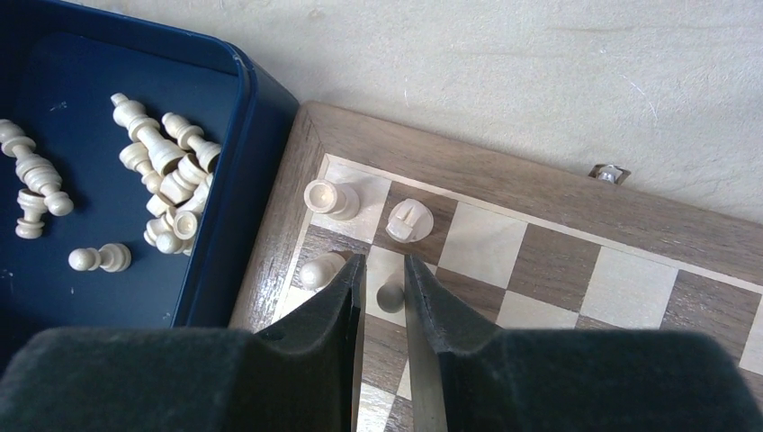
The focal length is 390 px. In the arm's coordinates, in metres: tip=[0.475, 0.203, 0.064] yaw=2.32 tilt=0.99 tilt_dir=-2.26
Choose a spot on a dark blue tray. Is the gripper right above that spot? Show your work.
Dark blue tray: at (83, 53)
Where the gripper would land: (395, 260)
Gap right in the picture ≈ -0.190 m
Gap up in the picture ≈ 0.121 m
Picture right, in the arm's axes = (cos(yaw), sin(yaw)) = (cos(2.32), sin(2.32)) = (-0.681, 0.732)
Picture up, in the arm's axes = (-sin(yaw), cos(yaw)) = (-0.732, -0.681)
Move = gap right · picture right + gap up · picture up = -0.190 · (-0.681, 0.732) + 0.121 · (-0.732, -0.681) = (0.041, -0.221) m
Target = tip + move = (0.475, 0.203) + (0.041, -0.221) = (0.516, -0.018) m
Distance to move = √(0.041² + (-0.221)²) = 0.225 m
Lined up (within 0.02 m)? 0.225 ≥ 0.02, so no
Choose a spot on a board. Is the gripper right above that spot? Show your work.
Board: at (562, 251)
Where the gripper would land: (395, 260)
Gap right in the picture ≈ 0.070 m
Gap up in the picture ≈ 0.005 m
Picture right, in the arm's axes = (cos(yaw), sin(yaw)) = (cos(2.32), sin(2.32)) = (-0.681, 0.732)
Picture up, in the arm's axes = (-sin(yaw), cos(yaw)) = (-0.732, -0.681)
Move = gap right · picture right + gap up · picture up = 0.070 · (-0.681, 0.732) + 0.005 · (-0.732, -0.681) = (-0.051, 0.048) m
Target = tip + move = (0.475, 0.203) + (-0.051, 0.048) = (0.424, 0.251) m
Distance to move = √((-0.051)² + 0.048²) = 0.070 m
Lined up (within 0.02 m)? 0.070 ≥ 0.02, so no
